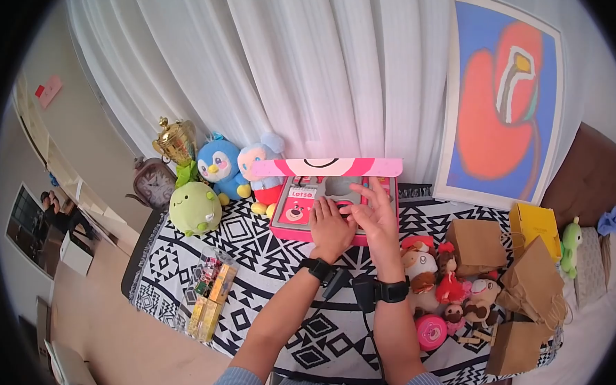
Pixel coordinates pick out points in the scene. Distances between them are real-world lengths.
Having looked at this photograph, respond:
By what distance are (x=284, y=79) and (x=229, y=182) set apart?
0.36 metres

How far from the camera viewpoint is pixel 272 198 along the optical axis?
606mm

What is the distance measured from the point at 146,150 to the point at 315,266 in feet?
2.67

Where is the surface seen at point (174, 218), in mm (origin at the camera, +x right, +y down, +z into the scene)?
(-419, 78, 566)

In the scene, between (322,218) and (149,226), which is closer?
(322,218)

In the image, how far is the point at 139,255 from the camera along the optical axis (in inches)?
25.39

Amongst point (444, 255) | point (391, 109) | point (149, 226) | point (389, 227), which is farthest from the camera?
point (149, 226)

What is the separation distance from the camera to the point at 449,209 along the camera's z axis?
19.46 inches

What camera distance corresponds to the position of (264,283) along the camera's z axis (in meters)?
0.49

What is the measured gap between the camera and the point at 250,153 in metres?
0.57

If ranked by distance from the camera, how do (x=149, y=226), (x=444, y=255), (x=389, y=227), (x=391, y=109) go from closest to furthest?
(x=389, y=227), (x=444, y=255), (x=391, y=109), (x=149, y=226)

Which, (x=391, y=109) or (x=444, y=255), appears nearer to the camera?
(x=444, y=255)

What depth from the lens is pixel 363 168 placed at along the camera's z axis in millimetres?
377

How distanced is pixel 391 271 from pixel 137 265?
2.970 ft

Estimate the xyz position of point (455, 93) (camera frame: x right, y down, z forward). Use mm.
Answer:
(343, -237, 374)

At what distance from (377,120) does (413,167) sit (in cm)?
17.6

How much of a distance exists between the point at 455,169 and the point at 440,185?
63 millimetres

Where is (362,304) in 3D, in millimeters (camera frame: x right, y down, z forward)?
(92, 193, 322)

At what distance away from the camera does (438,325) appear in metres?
0.29

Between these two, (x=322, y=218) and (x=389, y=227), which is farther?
(x=322, y=218)

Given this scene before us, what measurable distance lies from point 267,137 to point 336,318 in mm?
474

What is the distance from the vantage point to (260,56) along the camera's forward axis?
37.8 centimetres

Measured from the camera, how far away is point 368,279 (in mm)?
312
